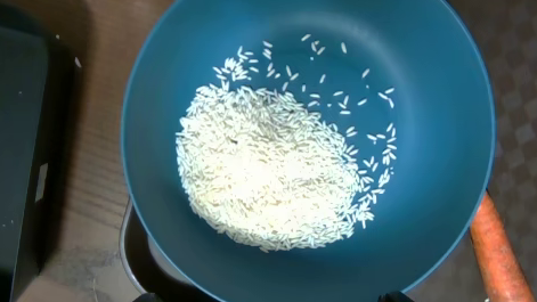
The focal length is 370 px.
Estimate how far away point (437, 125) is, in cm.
22.7
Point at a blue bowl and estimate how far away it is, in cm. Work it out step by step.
Position in the image: (379, 13)
Endpoints: (122, 148), (493, 148)
Span in the image = 493 − 122 = 371 px
Actual span ≈ 20.1 cm
Depth = focal length × actual span / span in the image = 370 × 20.1 / 371 = 20.0 cm
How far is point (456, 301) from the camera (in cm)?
27.0
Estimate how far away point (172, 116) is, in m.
0.225
